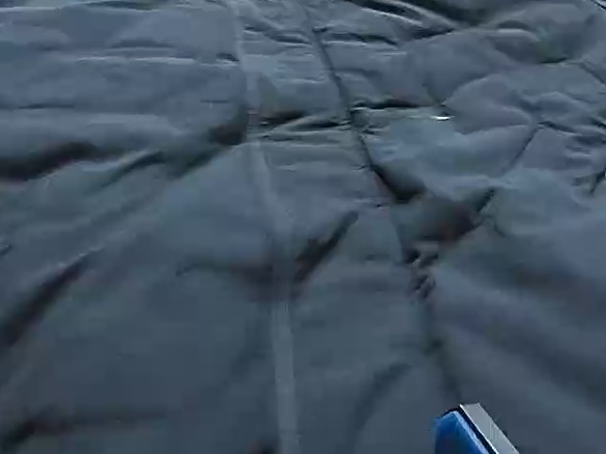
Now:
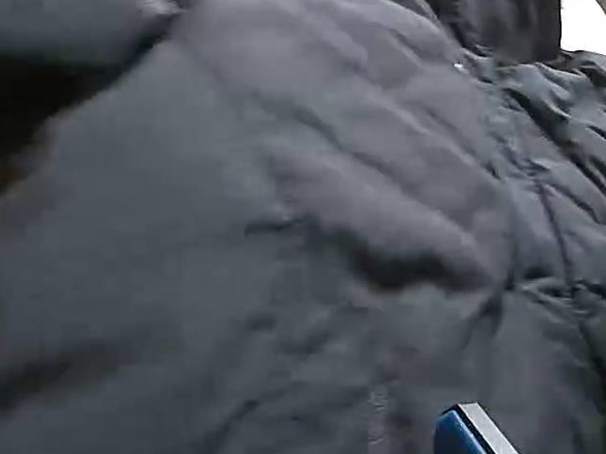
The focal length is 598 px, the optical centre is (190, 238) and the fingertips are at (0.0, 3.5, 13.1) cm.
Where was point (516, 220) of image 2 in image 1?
[248, 84]
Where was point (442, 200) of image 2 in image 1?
[124, 102]
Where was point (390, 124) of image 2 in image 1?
[79, 70]
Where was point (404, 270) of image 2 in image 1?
[46, 161]
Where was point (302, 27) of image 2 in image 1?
out of view
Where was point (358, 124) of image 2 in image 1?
[36, 84]
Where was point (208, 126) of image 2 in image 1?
out of view
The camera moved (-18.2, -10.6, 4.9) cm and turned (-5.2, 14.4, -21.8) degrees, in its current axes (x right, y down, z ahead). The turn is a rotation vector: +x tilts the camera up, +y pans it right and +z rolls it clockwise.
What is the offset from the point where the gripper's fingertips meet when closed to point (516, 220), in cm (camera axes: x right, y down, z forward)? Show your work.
Match in image 1: (248, 84)
Lens distortion: too large to triangulate
Depth ≈ 28.4 cm
Right of the camera ≈ 17.3 cm
Down from the camera ≈ -1.0 cm
From the fingertips = (right, down, depth) - fingertips = (17.3, -1.0, 28.4) - (0.0, 3.5, 13.1) = (17.3, -4.5, 15.3) cm
Between the fingers? no
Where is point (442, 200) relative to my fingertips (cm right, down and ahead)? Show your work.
Match in image 1: (124, 102)
Lens distortion: significant, but it mostly cancels in the depth
With the camera's turn undone = (124, 102) rotated by (5.2, -14.4, 21.8) degrees = (36, -10)
Parallax in x = 36 - 442 = -406 px
Pixels from centre = 36 - 190 = -154 px
Depth = (focal length * move right - pixels from centre * move ahead) / parallax = (598 * (-18.2) - (-154) * 4.9) / (-406) = (-10883.6 - (-754.6)) / (-406) = -10129 / (-406) = 24.9 cm
Right of the camera ≈ 11.2 cm
Down from the camera ≈ -1.7 cm
From the fingertips = (right, down, depth) - fingertips = (11.2, -1.7, 24.9) - (0.0, 3.5, 13.1) = (11.2, -5.2, 11.8) cm
Between the fingers? no
